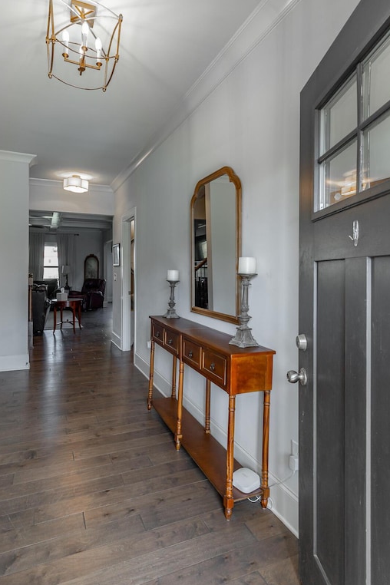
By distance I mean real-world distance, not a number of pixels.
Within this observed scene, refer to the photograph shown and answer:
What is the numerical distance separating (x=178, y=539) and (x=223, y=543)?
22cm

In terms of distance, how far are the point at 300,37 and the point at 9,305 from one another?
431cm

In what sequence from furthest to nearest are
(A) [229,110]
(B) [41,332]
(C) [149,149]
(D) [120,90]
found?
(B) [41,332]
(C) [149,149]
(D) [120,90]
(A) [229,110]

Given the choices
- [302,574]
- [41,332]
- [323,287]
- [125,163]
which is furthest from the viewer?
[41,332]

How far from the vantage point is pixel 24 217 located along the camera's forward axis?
4.51m

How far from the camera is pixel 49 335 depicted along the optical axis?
6948 millimetres

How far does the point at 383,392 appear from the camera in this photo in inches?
36.3

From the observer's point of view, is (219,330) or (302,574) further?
(219,330)

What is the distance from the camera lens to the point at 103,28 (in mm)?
1999

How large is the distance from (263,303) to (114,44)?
1.92 meters

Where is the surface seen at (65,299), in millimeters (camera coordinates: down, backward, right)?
(127, -7738, -2898)

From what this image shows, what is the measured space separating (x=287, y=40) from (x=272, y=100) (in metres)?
0.29

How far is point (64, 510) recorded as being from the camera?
1969 millimetres

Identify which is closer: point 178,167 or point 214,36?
point 214,36

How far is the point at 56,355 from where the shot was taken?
537cm

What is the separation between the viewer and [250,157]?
2.13 meters

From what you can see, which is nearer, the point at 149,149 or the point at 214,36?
the point at 214,36

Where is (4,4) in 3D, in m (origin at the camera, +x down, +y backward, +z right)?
(-1.61, -1.80, -1.06)

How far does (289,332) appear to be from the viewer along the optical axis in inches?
72.7

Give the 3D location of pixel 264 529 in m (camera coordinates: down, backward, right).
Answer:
(1.19, -1.88, 0.35)

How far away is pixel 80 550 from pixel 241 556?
2.45 feet

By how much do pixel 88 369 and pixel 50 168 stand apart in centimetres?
294

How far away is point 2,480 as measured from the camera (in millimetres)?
2213
